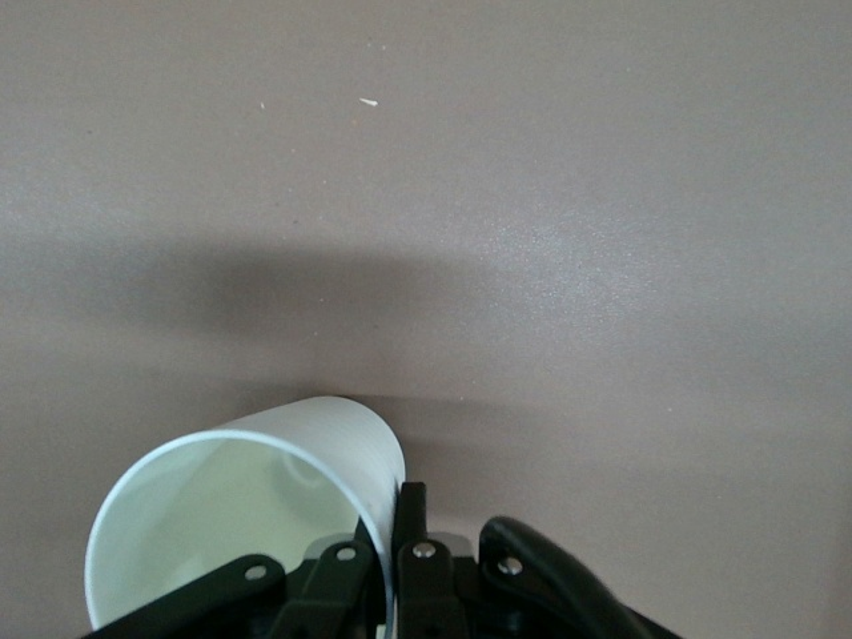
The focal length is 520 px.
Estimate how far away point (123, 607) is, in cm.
12.8
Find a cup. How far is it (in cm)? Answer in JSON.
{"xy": [270, 482], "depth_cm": 19.9}
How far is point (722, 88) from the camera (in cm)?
18.9
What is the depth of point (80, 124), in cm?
18.8
